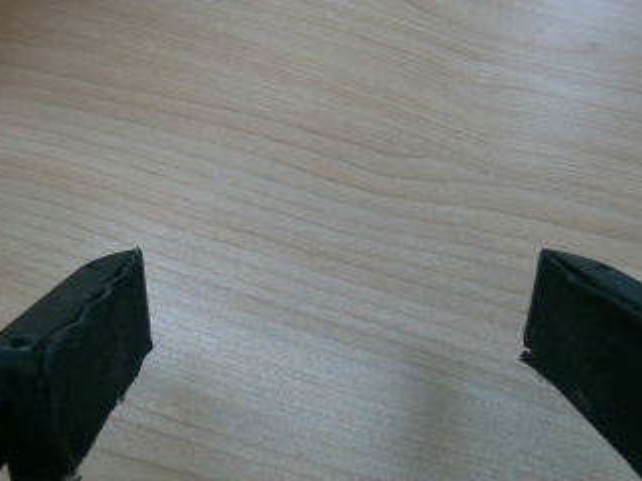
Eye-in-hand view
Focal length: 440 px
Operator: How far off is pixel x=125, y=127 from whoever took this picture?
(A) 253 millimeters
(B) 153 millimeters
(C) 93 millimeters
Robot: B
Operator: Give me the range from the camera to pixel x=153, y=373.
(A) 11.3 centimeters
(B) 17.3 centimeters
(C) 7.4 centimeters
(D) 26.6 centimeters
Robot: A
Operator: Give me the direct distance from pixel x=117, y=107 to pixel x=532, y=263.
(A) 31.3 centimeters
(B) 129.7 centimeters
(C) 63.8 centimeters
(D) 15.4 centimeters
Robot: D
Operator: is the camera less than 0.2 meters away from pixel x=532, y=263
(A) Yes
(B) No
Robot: A
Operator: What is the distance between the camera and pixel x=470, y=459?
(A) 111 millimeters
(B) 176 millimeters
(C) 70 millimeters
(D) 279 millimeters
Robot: A
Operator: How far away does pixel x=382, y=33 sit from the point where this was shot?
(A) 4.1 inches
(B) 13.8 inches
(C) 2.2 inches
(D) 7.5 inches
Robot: D
